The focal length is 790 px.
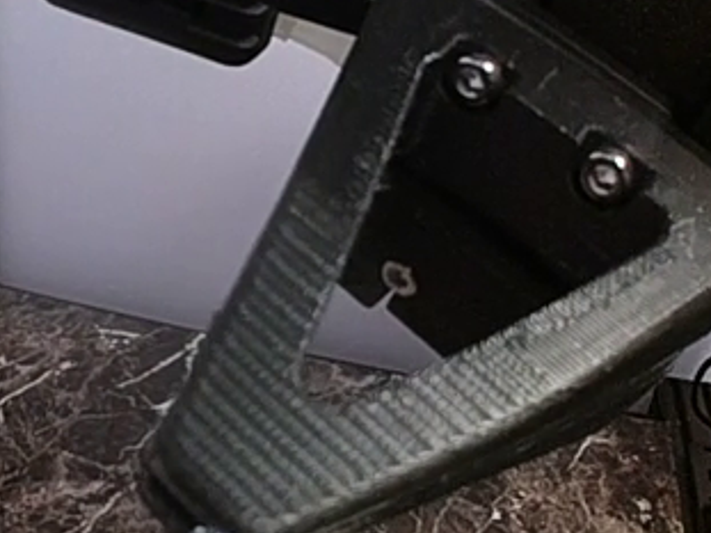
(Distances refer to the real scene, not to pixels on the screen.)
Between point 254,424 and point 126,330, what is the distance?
2.097 ft

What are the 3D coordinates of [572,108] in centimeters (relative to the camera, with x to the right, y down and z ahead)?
(2.8, -2.0, 9.8)

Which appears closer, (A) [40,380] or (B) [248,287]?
(B) [248,287]

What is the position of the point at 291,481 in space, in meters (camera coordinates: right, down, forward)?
(-0.006, 0.020, 0.071)

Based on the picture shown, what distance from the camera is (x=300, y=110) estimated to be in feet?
2.23

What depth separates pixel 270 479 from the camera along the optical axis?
7.1cm

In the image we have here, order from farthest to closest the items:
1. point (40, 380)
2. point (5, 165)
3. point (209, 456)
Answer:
point (5, 165), point (40, 380), point (209, 456)

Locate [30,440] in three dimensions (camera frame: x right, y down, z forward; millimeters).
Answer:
(-224, 125, 509)

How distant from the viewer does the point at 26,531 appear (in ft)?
1.39

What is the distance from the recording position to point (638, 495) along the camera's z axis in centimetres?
51.7

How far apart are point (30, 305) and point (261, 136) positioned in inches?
10.77

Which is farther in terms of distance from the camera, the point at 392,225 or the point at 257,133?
the point at 257,133

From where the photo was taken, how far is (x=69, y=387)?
580 millimetres

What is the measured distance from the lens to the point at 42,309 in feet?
2.30

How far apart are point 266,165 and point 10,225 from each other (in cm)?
32.1

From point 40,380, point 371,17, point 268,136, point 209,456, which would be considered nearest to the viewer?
point 209,456

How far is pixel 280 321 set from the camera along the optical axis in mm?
80

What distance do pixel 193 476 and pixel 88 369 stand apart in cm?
58.1

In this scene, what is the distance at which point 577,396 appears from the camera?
8.2 centimetres

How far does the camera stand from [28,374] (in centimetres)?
59.0

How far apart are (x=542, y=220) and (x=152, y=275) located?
71.3 cm
